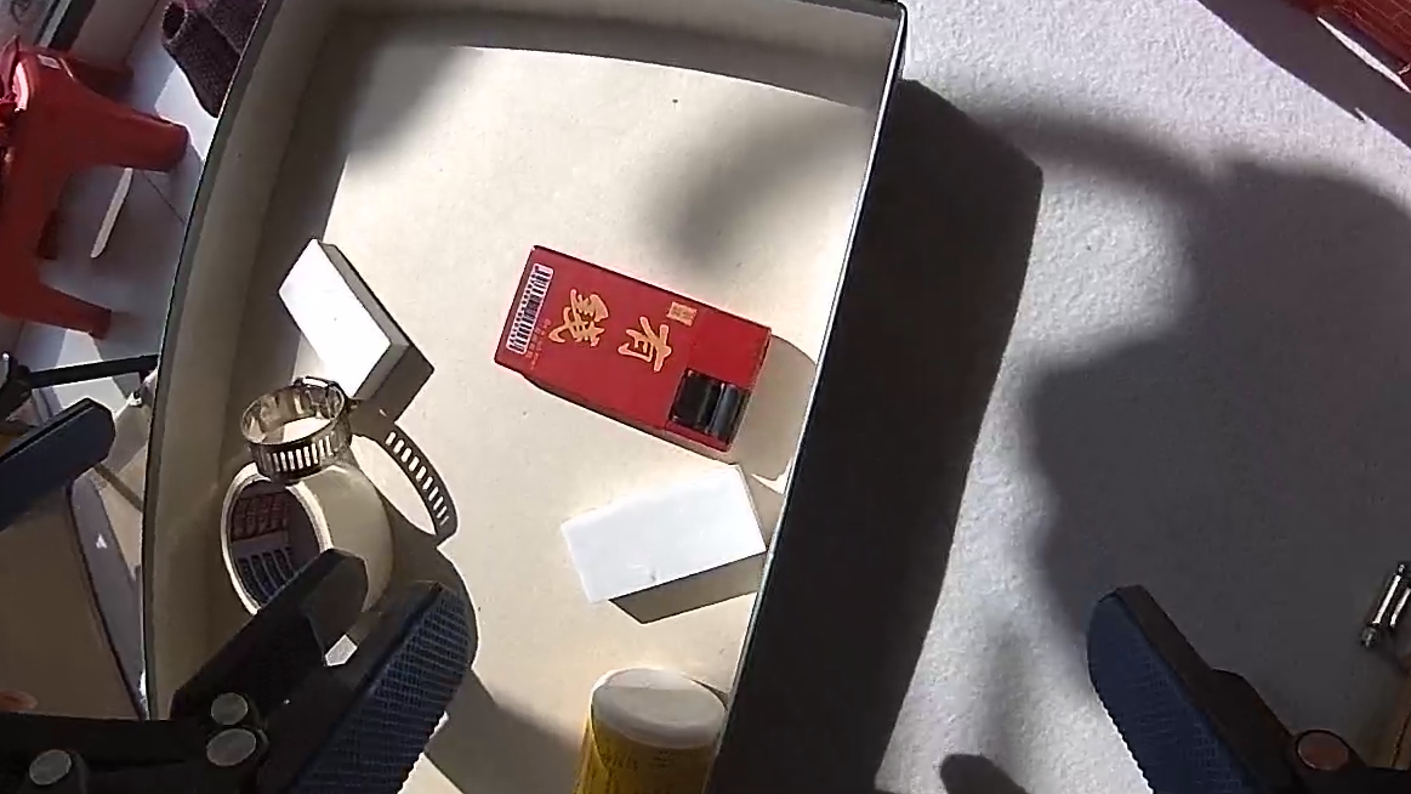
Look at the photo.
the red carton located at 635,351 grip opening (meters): 0.03
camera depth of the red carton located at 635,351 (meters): 0.18
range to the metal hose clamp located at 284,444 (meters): 0.18
